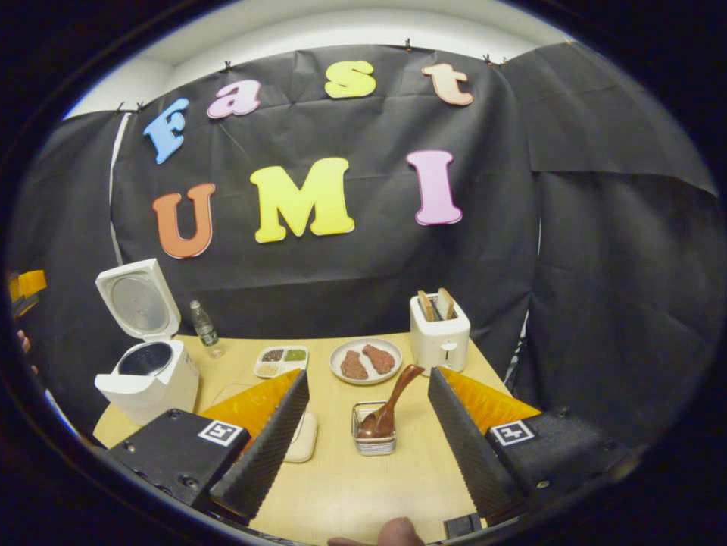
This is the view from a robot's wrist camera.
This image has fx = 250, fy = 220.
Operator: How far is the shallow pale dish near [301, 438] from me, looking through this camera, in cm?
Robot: 33.5 cm.
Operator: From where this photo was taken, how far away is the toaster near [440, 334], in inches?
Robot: 18.9 in.
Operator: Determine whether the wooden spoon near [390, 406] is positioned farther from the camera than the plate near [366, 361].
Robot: Nope.
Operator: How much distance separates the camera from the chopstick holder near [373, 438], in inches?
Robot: 11.7 in.
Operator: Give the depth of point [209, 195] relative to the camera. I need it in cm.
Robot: 70.4 cm.
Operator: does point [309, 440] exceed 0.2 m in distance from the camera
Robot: Yep.
